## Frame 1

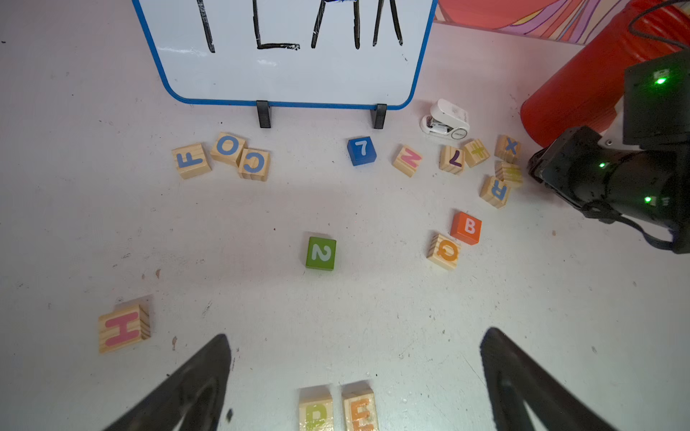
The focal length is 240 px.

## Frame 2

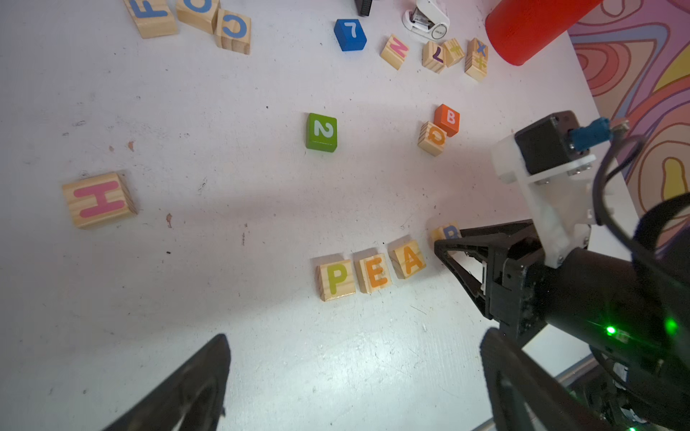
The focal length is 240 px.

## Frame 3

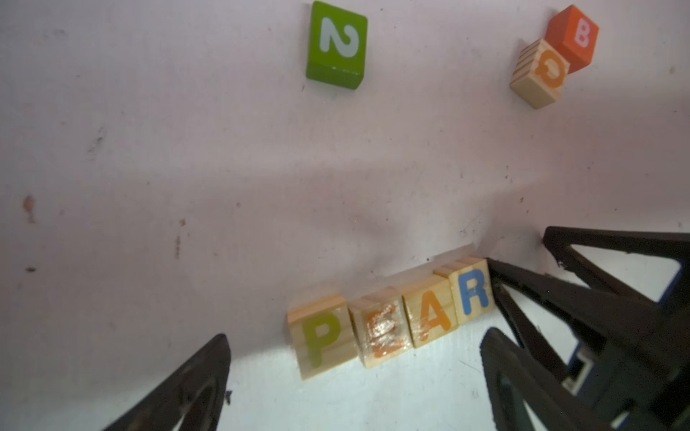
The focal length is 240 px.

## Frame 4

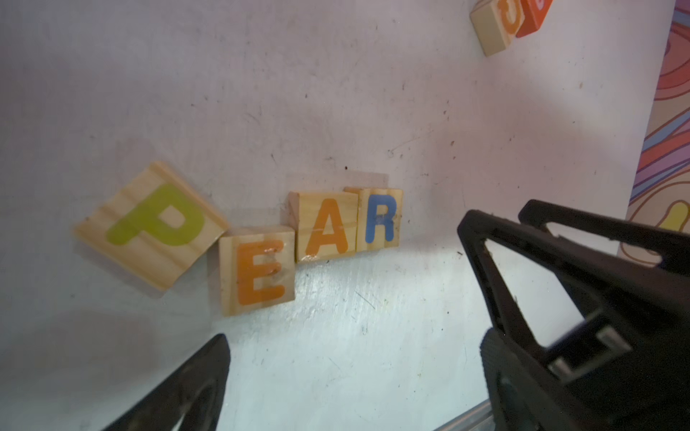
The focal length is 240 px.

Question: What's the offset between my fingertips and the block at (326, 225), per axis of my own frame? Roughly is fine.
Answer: left by 9 millimetres, then up by 33 millimetres, then forward by 33 millimetres

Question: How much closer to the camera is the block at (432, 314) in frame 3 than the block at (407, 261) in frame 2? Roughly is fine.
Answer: 110 millimetres

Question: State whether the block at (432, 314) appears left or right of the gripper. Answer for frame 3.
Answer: right

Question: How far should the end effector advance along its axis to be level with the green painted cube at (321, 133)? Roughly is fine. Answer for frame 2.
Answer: about 186 millimetres

